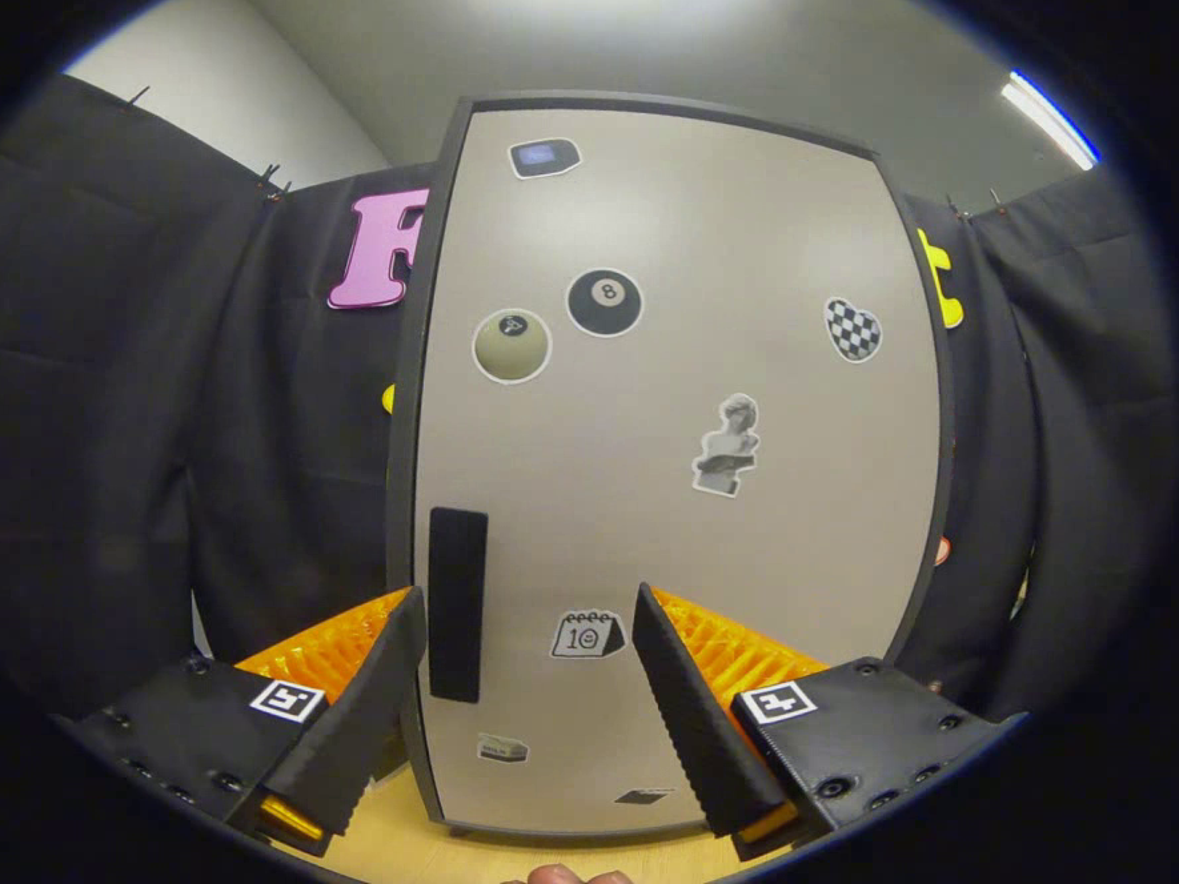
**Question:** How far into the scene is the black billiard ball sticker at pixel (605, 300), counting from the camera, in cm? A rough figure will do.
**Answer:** 24 cm.

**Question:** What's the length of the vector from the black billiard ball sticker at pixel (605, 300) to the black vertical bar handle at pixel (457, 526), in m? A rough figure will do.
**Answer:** 0.17 m.

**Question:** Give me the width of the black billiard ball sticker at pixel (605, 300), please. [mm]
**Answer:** 44 mm.

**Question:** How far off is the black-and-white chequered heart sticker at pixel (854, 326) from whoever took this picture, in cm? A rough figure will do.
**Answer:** 23 cm.

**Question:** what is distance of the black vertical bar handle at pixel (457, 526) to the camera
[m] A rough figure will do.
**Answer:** 0.23 m.

